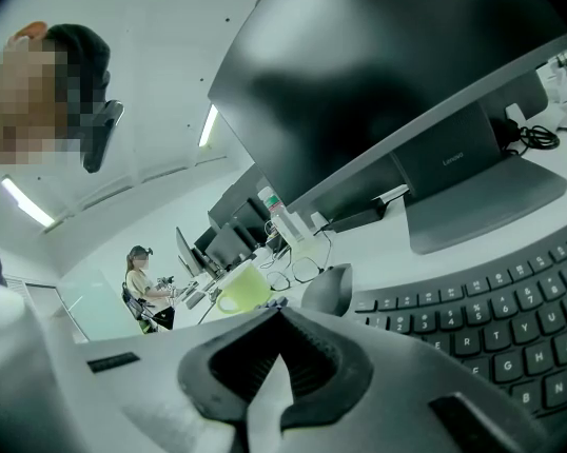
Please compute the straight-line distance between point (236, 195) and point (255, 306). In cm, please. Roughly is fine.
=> Around 83 cm.
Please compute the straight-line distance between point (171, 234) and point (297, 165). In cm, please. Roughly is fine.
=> Around 349 cm.
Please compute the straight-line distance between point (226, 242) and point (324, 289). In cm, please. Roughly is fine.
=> Around 91 cm.
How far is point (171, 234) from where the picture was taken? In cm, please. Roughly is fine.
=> I'd say 285 cm.
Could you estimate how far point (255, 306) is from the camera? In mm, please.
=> The depth is 301 mm.
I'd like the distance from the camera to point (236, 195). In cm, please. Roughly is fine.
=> Depth: 100 cm.
